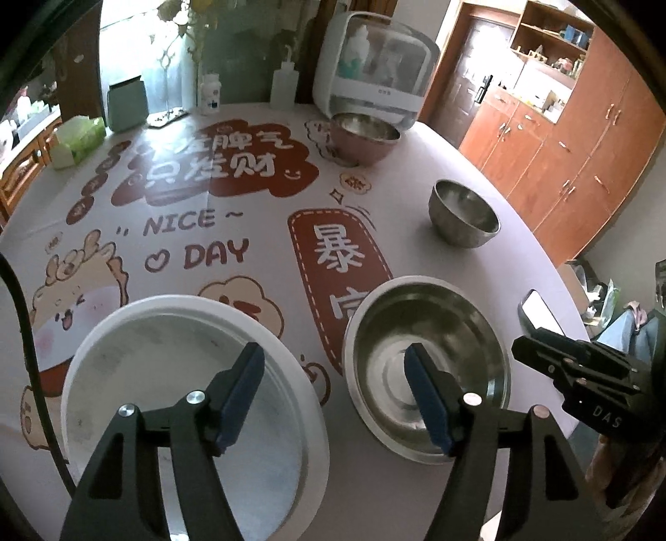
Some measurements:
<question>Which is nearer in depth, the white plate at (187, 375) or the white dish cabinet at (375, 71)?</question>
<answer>the white plate</answer>
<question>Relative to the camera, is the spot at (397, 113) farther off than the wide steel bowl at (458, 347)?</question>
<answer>yes</answer>
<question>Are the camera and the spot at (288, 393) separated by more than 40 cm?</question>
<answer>no</answer>
